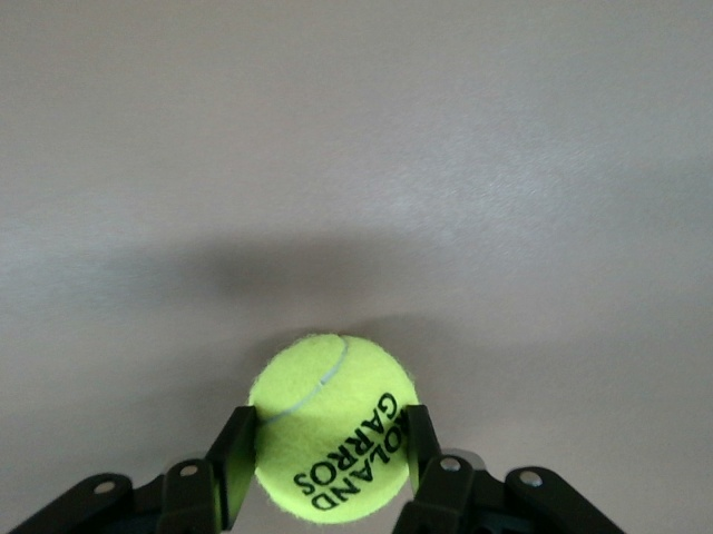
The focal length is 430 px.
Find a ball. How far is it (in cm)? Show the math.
Location: (331, 428)
Edge pixels: (259, 428), (401, 428)
Size in pixels = 401 - 259 = 142 px
Physical size ≈ 4.8 cm
Distance = focal length × physical size / size in pixels = 430 × 4.8 / 142 = 14.5 cm
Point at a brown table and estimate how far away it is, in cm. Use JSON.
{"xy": [357, 167], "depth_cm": 19.5}
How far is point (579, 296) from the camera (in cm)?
19.6
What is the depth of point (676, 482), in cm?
20.1
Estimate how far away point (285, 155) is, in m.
0.195
